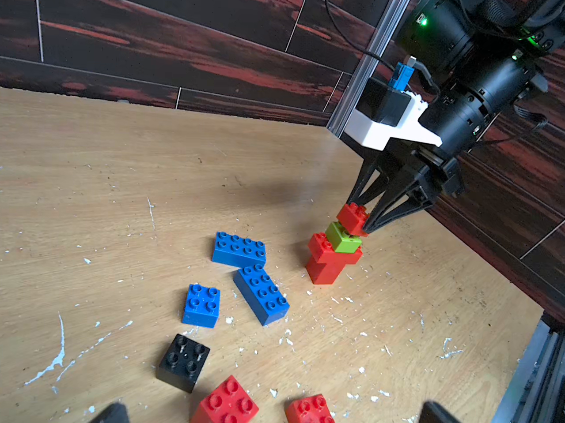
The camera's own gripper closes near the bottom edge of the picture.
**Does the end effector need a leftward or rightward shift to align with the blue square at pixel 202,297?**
left

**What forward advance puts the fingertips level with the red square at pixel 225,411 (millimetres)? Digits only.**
73

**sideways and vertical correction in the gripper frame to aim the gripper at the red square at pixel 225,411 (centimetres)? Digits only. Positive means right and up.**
(-2.6, -10.1)

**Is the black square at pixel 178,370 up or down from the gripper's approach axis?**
down

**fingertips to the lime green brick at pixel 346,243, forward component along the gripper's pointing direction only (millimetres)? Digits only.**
247

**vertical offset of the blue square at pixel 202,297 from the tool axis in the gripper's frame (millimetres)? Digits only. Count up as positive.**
-81

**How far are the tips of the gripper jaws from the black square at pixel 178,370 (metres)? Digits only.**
0.157

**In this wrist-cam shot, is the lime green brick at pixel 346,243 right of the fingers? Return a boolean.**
True

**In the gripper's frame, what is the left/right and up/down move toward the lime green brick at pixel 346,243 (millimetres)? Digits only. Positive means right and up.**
(97, -66)

